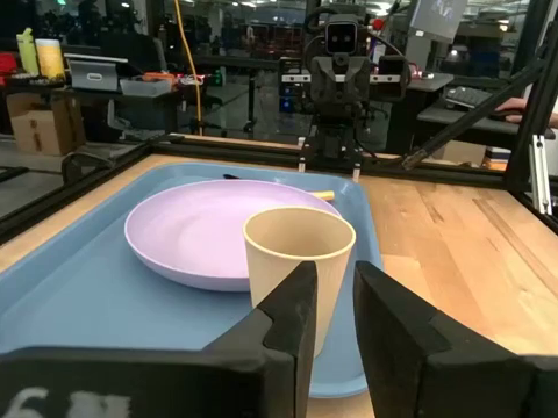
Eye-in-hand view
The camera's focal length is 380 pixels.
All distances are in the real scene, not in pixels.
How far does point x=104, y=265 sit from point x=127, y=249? 3.9 cm
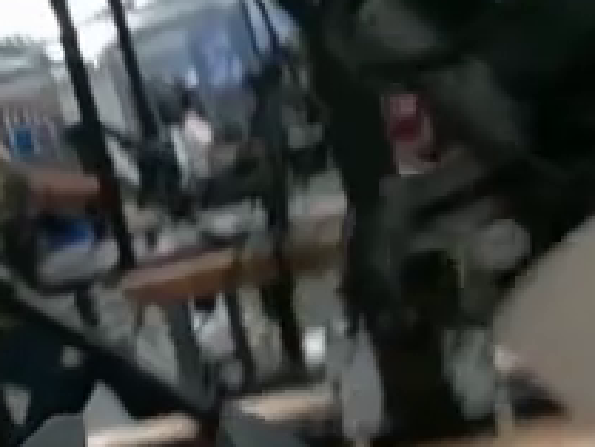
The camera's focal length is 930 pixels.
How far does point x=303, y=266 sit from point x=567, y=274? 160.7 cm
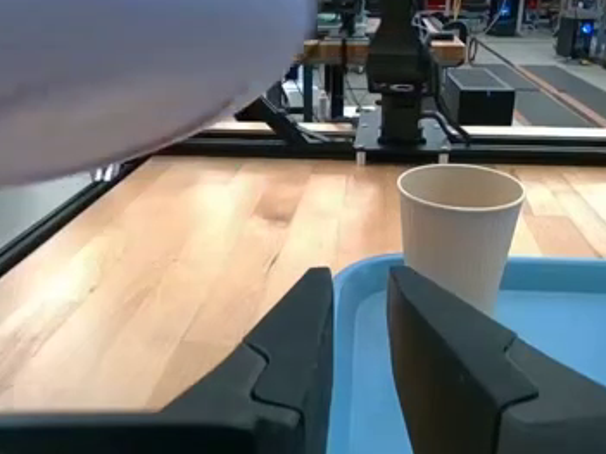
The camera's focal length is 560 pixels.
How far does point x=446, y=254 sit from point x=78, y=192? 46.4 cm
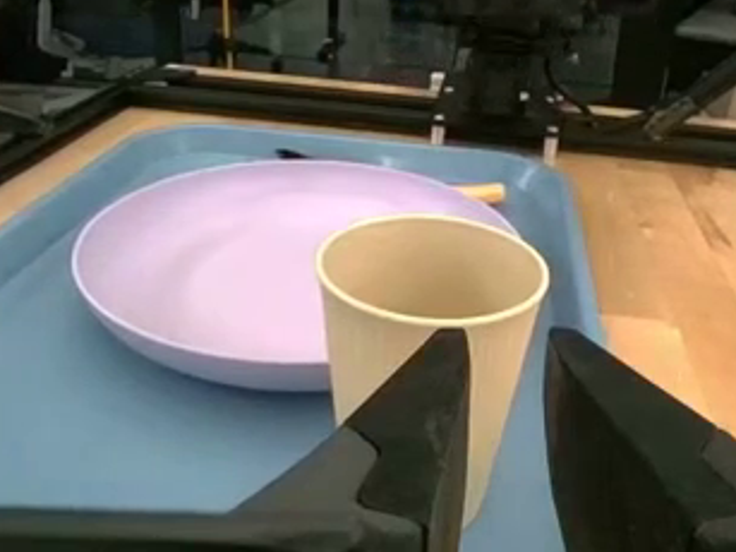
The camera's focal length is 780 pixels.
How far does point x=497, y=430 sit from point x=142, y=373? 19.9 cm
